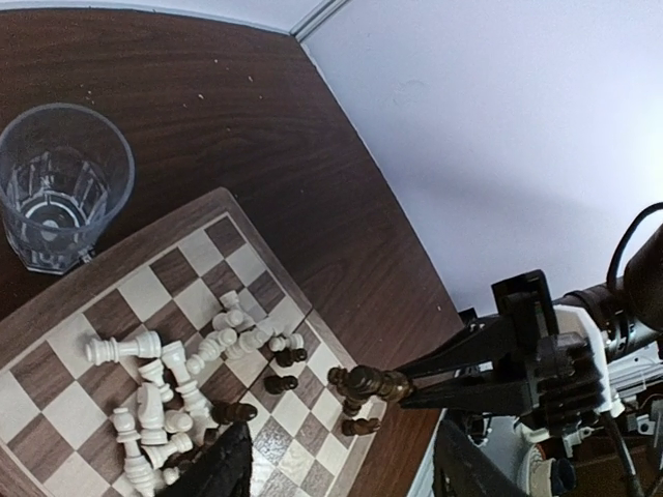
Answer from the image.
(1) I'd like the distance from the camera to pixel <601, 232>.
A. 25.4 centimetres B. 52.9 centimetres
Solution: B
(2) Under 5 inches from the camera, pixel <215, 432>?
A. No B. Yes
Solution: A
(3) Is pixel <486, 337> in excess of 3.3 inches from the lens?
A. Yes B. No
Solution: A
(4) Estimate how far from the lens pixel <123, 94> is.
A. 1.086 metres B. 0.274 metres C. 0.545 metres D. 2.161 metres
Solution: B
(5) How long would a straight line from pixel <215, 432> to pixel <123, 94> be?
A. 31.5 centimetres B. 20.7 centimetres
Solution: A
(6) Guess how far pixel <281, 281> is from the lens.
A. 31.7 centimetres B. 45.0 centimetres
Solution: A
